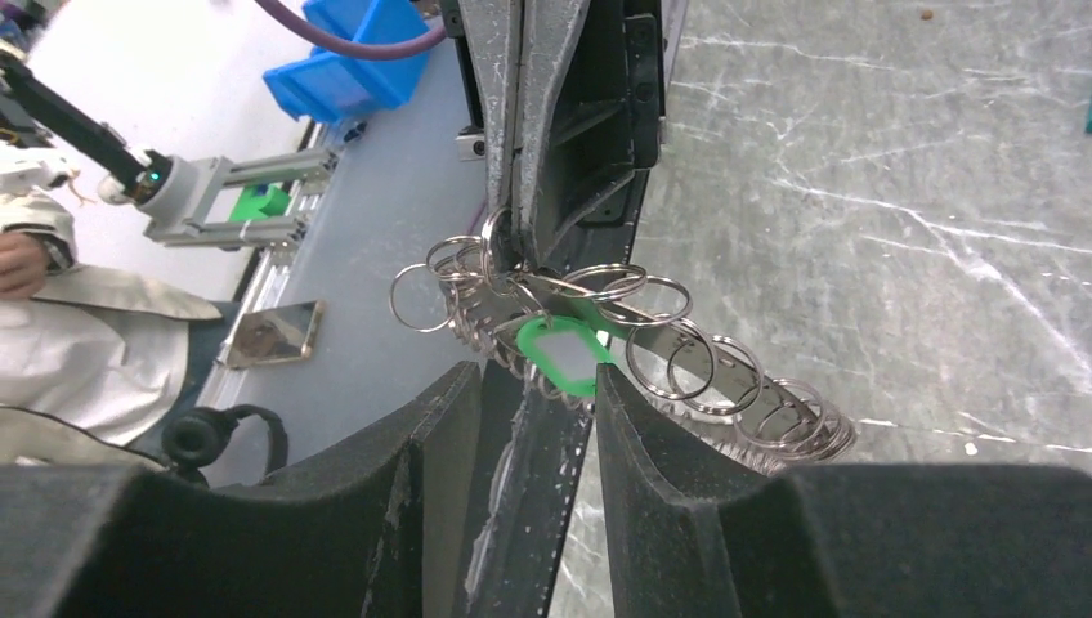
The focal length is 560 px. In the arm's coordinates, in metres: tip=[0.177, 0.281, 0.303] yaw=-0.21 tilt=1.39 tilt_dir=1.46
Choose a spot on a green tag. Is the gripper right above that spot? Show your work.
Green tag: at (563, 348)
Where the gripper would land: (745, 517)
Offset right in the picture ≈ 0.006 m (measured parallel to the ground, though from here the point appears left of the landing spot)
Offset up in the picture ≈ 0.009 m
Picture right, in the arm's axes = (cos(yaw), sin(yaw)) = (cos(-0.21), sin(-0.21)) = (0.978, -0.208)
Picture up, in the arm's axes = (-sin(yaw), cos(yaw)) = (0.208, 0.978)
Move = offset right × picture right + offset up × picture up = 0.006 × (0.978, -0.208) + 0.009 × (0.208, 0.978) = (0.008, 0.008) m
Goal = tip + move = (0.177, 0.281) + (0.008, 0.008) = (0.185, 0.289) m
Length of the move = √(0.008² + 0.008²) = 0.011 m
Lined up (within 0.02 m)? 0.011 < 0.02, so yes
